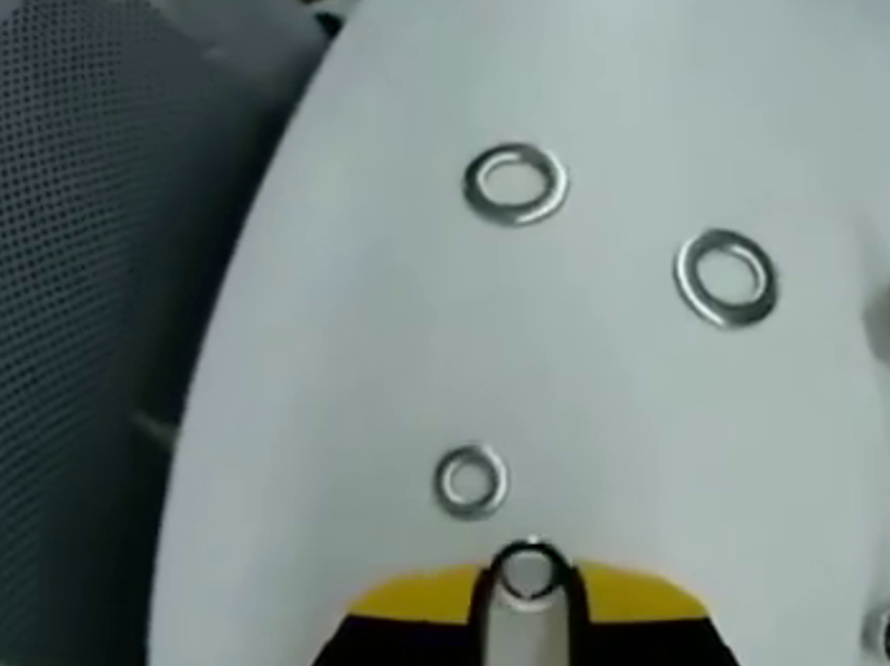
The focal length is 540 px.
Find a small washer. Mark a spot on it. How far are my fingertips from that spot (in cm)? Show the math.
Where the fingertips would meet: pixel (524, 580), depth ≈ 12.5 cm
Small washer: pixel (517, 153), depth ≈ 18.9 cm
Forward = object depth - fingertip depth = 18.9 - 12.5 = 6.4 cm
Right of the fingertips ≈ -0.1 cm
Down from the fingertips ≈ -12.7 cm
Total distance = √(forward² + right² + down²) = √(6.4² + (-0.1)² + (-12.7)²) = 14.2 cm
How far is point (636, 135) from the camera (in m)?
0.193
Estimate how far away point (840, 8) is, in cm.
25.5
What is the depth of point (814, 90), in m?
0.211
